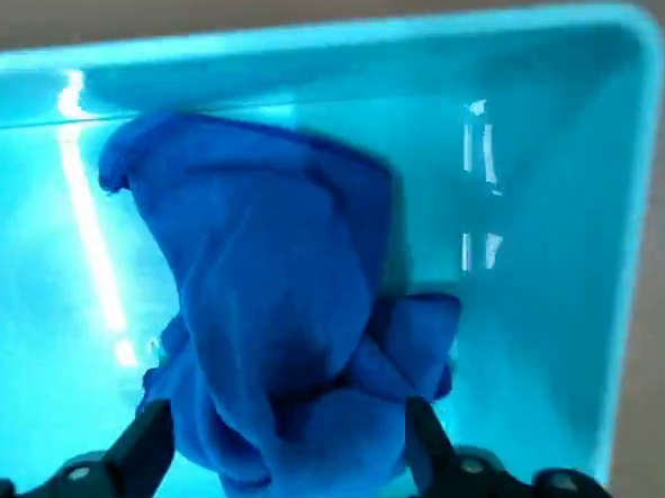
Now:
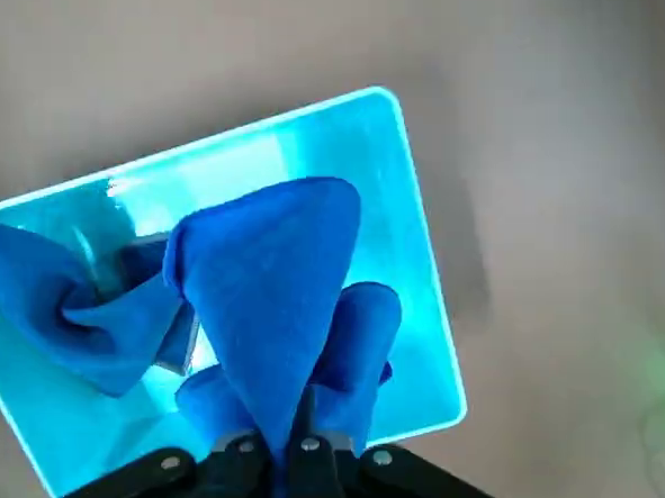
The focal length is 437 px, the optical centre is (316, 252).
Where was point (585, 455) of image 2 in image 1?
out of view
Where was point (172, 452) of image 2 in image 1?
on the gripper
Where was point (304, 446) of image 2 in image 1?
on the gripper
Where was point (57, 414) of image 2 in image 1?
out of view
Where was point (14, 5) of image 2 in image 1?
out of view
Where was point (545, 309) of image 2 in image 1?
[655, 467]
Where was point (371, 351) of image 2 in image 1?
moved
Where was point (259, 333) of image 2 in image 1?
moved
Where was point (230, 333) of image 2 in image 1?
moved
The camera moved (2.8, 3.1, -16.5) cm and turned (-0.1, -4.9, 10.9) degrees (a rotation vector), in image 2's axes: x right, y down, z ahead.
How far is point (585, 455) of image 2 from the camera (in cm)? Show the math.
Match in image 1: out of view, so can't triangulate
Estimated depth ≈ 44.2 cm
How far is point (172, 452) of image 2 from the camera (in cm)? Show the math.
Match in image 1: it moves with the camera, so can't triangulate
Estimated depth ≈ 10.7 cm
